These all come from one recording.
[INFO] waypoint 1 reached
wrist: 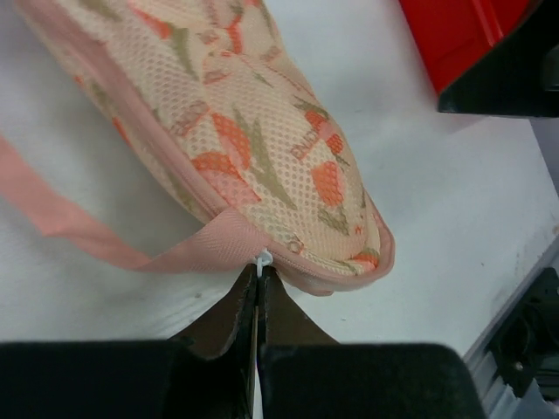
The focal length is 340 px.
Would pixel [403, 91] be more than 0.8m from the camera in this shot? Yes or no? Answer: No.
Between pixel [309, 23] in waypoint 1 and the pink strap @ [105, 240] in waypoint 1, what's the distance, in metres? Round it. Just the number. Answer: 0.26
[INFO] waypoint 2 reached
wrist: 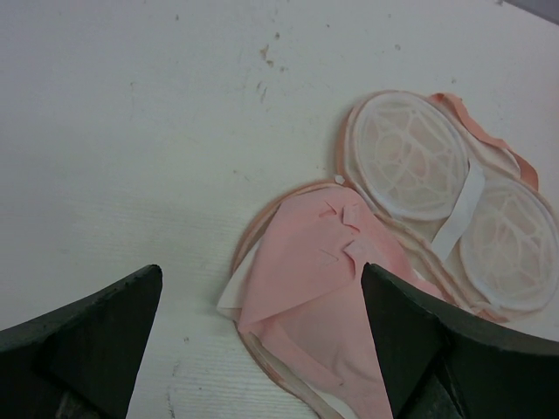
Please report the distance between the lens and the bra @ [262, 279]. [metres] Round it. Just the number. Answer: 0.27
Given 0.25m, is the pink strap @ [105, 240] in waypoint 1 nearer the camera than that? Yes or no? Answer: Yes.
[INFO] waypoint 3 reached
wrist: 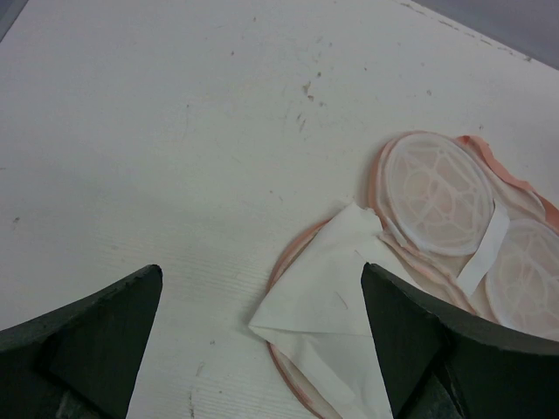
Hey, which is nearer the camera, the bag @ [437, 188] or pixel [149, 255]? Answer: pixel [149, 255]
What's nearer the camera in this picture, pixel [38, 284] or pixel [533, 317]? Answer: pixel [38, 284]
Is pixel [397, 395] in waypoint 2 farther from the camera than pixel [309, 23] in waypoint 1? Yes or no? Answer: No.
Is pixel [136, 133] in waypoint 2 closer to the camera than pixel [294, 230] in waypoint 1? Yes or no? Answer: No.
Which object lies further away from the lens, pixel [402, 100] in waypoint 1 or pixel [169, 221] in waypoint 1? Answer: pixel [402, 100] in waypoint 1
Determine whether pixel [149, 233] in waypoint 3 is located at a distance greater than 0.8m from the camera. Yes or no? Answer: No.
